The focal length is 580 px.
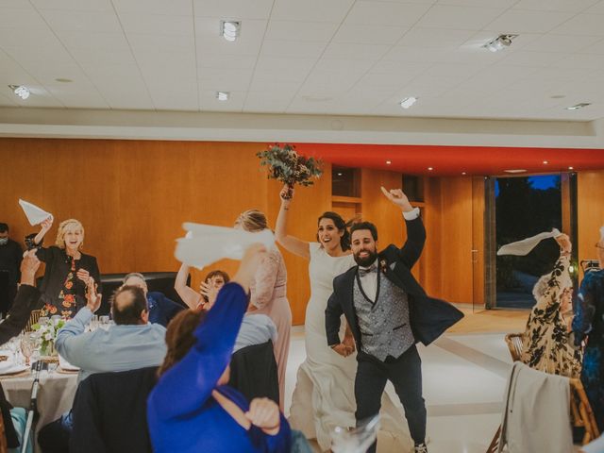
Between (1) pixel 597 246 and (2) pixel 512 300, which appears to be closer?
(1) pixel 597 246

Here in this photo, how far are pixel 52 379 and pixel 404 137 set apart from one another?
656 centimetres

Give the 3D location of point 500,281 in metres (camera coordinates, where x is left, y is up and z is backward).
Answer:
(-4.46, -1.24, -12.98)

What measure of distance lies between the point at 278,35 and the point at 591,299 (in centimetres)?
337

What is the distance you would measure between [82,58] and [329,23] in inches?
102

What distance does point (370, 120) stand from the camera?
855 centimetres

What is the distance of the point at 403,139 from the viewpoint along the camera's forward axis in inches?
343

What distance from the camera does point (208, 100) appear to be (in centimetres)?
757

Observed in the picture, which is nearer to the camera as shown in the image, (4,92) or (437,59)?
(437,59)

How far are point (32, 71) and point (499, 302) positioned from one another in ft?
34.3

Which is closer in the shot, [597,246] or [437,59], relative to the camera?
[597,246]

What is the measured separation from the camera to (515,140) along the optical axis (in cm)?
897

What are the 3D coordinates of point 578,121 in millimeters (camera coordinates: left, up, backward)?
(-4299, 1633, -8969)

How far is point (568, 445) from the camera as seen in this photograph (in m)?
3.17

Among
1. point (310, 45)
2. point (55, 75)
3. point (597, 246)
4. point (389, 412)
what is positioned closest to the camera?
point (597, 246)

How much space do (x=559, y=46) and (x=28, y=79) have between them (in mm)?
5626

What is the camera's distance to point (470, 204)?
40.8ft

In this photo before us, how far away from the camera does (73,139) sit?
8492mm

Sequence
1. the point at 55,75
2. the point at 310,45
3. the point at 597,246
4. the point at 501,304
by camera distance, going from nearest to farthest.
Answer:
1. the point at 597,246
2. the point at 310,45
3. the point at 55,75
4. the point at 501,304

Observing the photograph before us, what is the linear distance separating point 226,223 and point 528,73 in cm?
478

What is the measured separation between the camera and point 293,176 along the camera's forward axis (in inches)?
180

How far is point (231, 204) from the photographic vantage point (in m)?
8.91

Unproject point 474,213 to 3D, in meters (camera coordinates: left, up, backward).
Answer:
(-3.71, 0.27, -12.45)
